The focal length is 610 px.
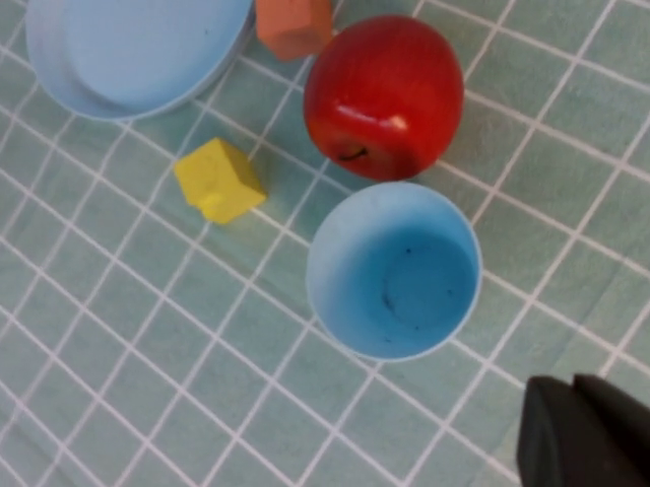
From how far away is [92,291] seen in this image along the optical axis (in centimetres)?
42.9

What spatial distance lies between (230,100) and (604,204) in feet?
0.799

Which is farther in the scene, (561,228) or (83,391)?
(83,391)

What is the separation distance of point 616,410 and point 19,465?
0.443m

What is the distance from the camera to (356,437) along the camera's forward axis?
0.363 m

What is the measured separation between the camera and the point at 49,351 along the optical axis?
436 mm

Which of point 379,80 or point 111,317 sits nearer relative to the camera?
point 379,80

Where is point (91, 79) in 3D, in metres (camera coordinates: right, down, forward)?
(-0.163, -0.124, 0.448)

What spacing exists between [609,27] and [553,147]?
76 mm

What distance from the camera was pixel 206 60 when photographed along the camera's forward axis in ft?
1.395

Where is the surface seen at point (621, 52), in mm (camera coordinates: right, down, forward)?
(171, -112, 348)

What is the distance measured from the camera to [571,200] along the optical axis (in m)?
0.344

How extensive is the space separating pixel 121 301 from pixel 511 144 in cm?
27.3

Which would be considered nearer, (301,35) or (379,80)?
(379,80)

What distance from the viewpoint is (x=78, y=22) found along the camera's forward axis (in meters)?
0.460

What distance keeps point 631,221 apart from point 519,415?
12.1 cm

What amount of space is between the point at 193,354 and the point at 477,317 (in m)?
0.182

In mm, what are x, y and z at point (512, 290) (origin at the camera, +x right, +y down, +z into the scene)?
(110, 23, 347)

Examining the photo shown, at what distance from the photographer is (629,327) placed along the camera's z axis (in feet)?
1.073

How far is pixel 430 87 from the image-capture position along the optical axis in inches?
12.11

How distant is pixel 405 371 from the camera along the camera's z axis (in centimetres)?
35.9
